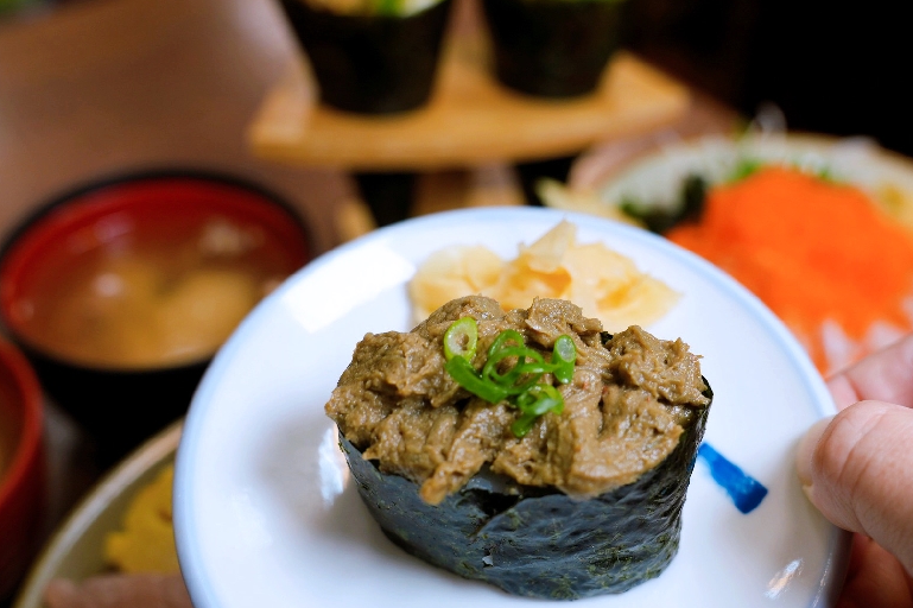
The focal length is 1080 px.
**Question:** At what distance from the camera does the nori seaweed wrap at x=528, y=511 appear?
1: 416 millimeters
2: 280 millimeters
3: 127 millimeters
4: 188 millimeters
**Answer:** 4

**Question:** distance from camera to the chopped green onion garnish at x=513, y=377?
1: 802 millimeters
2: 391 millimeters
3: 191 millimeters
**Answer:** 3

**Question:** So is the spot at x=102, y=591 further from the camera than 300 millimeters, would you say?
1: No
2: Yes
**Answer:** 1

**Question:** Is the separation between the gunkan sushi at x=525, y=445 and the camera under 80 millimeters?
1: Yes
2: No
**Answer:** 2

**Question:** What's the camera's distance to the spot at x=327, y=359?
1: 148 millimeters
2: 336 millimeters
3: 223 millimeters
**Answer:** 3

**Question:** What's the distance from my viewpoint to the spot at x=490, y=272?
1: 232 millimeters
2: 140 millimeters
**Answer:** 1

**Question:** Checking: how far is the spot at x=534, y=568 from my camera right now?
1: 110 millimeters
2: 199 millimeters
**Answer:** 2

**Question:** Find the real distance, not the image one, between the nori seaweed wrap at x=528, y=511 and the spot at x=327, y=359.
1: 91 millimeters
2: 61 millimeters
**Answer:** 2

